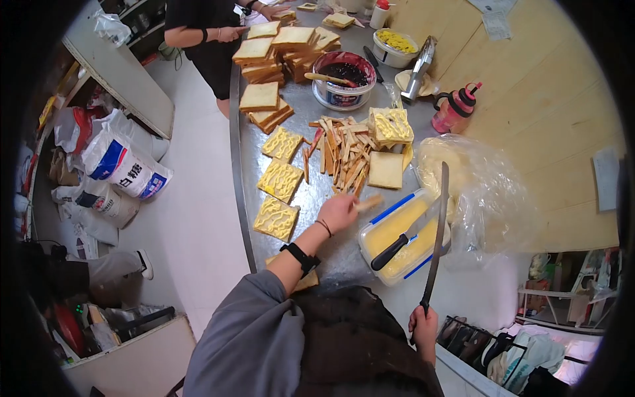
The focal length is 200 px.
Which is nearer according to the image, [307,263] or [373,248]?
[307,263]

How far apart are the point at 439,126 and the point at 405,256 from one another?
1.724ft

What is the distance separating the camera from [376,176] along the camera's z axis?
59.2 cm

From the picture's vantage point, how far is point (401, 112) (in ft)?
1.744

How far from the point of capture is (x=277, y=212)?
21.93 inches

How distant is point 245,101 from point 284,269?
0.513 meters

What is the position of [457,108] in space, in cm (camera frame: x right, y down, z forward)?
(44.5, -31.8, 50.8)

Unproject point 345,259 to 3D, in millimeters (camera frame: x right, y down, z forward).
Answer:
(66, 161, 575)

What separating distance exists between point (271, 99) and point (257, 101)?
47mm

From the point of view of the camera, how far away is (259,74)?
21.87 inches

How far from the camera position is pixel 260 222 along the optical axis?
21.32 inches

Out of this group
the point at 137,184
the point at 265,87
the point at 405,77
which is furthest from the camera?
the point at 137,184

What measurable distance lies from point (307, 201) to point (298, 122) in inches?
10.58

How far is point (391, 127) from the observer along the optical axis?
1.733ft

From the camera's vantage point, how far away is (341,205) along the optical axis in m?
0.467

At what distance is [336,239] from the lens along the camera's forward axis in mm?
585

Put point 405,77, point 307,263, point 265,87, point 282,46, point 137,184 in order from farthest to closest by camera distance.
point 137,184 > point 405,77 > point 265,87 > point 282,46 > point 307,263

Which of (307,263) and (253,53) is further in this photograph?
(253,53)

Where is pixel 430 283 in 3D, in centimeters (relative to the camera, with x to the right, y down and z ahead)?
(23.0, 16.8, 36.8)

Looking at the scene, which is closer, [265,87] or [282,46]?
[282,46]

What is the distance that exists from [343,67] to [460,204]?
1.995 feet

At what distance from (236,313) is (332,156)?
1.574ft

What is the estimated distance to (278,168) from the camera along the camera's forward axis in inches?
22.68
